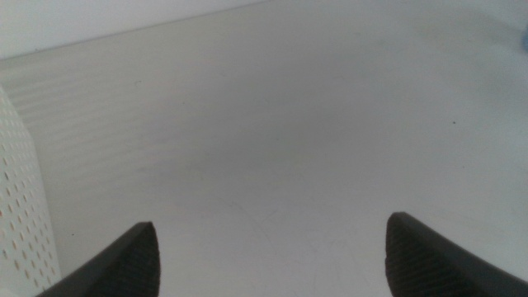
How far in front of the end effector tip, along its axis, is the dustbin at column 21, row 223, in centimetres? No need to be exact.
14 centimetres
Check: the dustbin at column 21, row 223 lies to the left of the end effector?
yes
